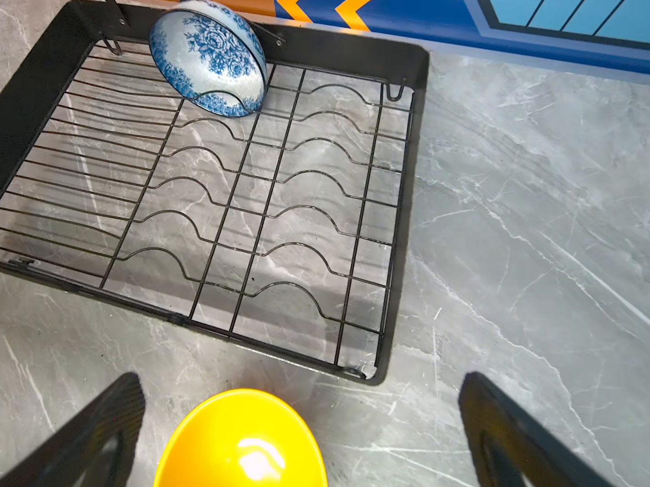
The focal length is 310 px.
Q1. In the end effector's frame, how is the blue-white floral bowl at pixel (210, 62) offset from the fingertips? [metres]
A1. left by 0.102 metres, up by 0.069 metres, forward by 0.320 metres

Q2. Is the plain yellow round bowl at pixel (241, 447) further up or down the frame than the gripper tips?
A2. down

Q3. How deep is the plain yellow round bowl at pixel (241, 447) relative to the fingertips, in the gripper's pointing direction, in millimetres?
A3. 75 millimetres

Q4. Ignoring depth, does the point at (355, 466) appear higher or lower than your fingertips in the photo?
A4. lower

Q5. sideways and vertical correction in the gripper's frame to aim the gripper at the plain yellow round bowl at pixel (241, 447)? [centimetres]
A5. left by 4.8 centimetres, down by 17.1 centimetres

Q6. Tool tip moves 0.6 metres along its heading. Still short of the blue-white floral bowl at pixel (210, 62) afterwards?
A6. nope

